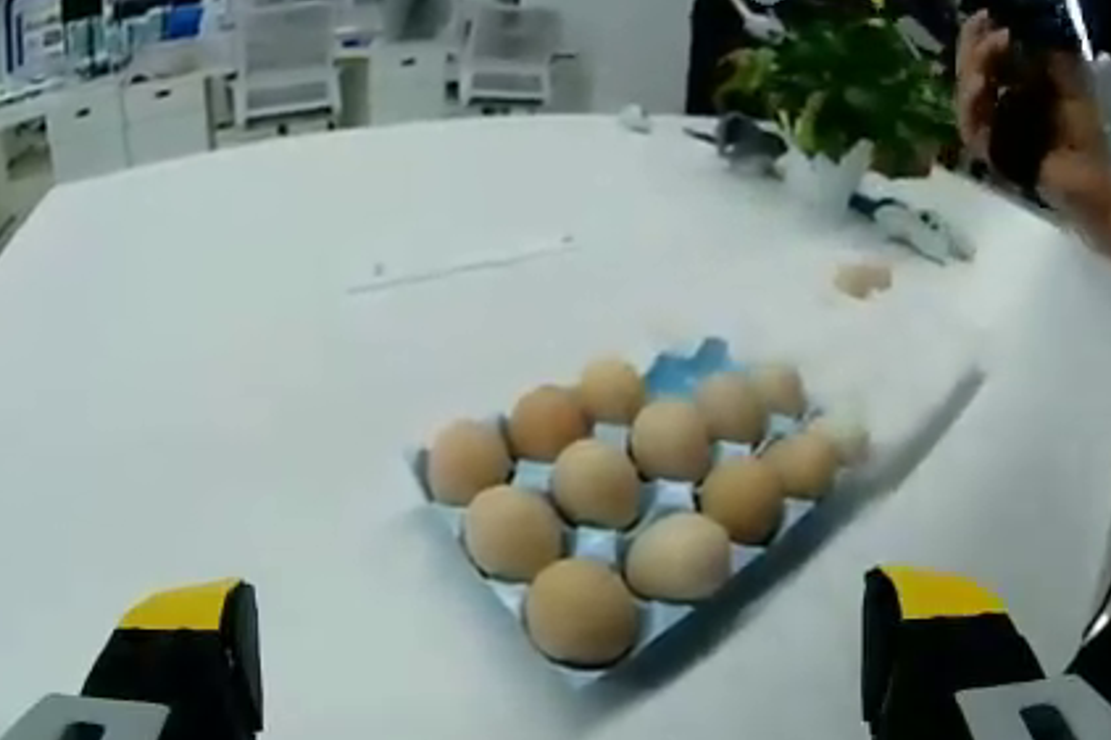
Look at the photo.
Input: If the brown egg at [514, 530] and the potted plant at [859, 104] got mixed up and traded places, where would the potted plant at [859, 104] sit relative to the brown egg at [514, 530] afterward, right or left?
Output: left
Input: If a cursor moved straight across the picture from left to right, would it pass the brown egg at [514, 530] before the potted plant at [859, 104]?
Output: yes
